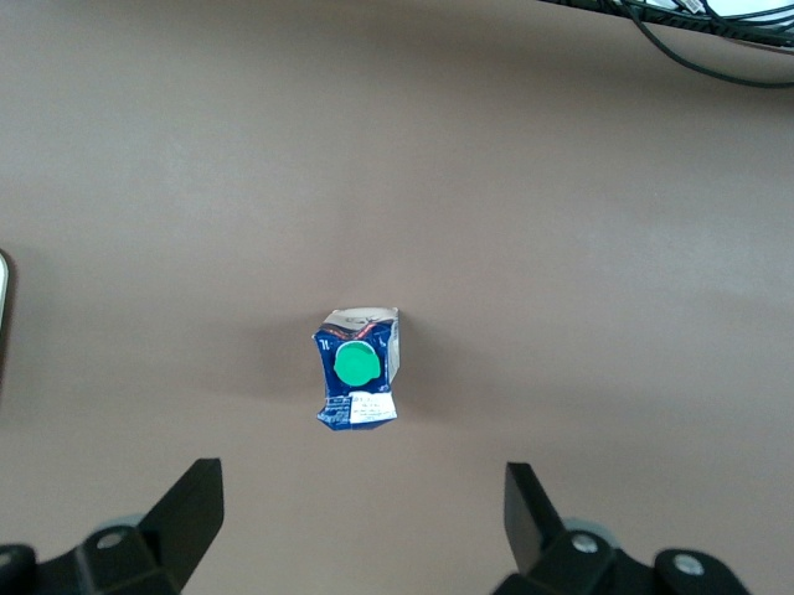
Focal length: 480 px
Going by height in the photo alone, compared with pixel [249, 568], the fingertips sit higher.
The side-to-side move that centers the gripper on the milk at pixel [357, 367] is 1.9 centimetres left.
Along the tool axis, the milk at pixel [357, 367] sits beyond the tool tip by 20.1 centimetres.
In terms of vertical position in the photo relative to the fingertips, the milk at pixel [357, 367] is further up.
